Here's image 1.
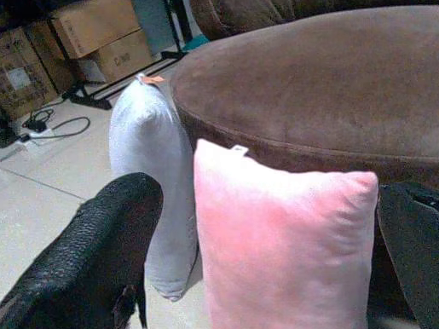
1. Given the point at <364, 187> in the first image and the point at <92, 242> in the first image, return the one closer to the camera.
point at <92, 242> in the first image
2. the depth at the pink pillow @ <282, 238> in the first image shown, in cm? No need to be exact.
36
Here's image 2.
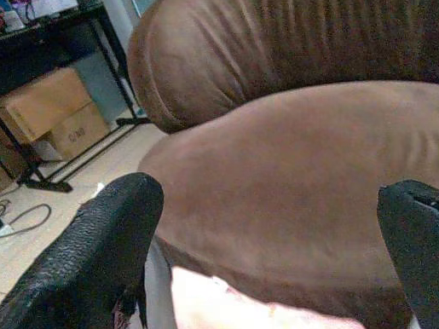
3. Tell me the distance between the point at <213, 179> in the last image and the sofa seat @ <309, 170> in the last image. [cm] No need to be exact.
15
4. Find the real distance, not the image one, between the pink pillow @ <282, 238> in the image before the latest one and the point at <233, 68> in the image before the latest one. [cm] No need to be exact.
31
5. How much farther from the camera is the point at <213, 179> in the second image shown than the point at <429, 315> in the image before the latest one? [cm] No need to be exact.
47
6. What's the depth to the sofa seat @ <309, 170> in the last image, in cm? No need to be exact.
47
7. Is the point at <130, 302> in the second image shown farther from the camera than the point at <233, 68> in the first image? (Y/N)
N
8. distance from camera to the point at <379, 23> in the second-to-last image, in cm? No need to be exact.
57
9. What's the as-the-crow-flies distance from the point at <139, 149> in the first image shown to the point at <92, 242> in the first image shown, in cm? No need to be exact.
50
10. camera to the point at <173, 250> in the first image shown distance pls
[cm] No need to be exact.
67
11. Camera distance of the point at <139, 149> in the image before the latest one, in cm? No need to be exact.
56
